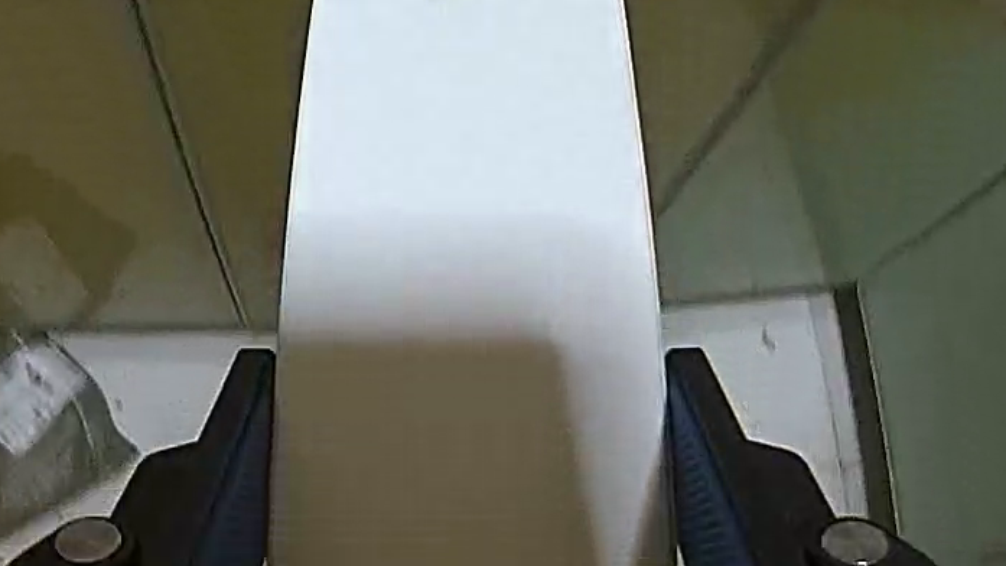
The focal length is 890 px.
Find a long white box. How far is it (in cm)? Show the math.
Position in the image: (466, 145)
Edges: (290, 170), (645, 164)
Span in the image = sqrt((645 - 290)**2 + (170 - 164)**2) = 355 px
Physical span ~ 4.3 cm
Depth = focal length * physical span / span in the image = 890 * 4.3 / 355 = 10.8 cm
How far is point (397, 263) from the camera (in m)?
0.100
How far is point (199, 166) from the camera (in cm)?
51.8
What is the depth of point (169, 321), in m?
0.813
